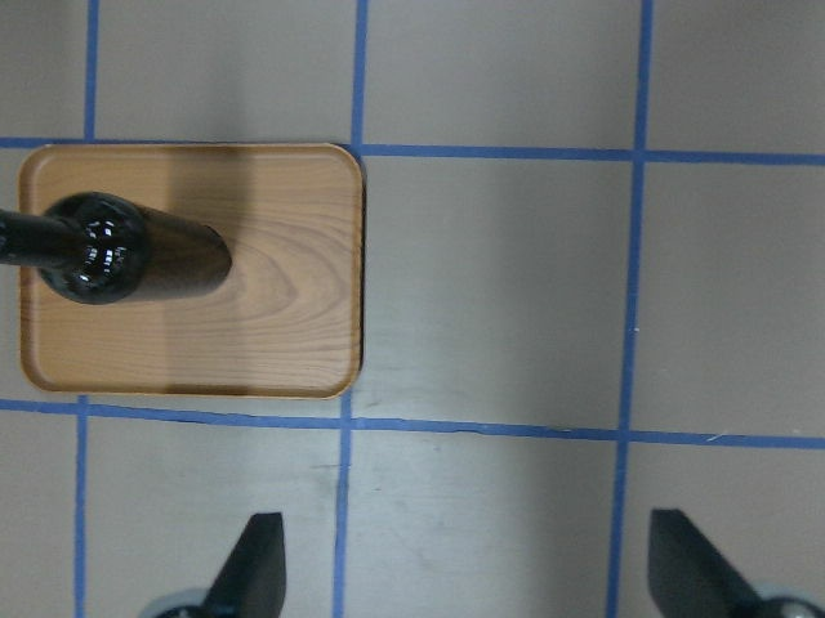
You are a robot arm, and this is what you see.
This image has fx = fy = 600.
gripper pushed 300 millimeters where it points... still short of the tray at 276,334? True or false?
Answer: True
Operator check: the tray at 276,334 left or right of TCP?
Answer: left
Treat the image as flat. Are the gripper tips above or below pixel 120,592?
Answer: Above
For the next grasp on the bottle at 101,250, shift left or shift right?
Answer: left
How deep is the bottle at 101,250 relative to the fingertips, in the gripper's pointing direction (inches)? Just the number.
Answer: 7.9
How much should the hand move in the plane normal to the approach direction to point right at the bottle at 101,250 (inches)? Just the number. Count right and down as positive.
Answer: -7.8, -2.9
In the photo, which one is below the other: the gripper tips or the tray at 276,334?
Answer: The gripper tips
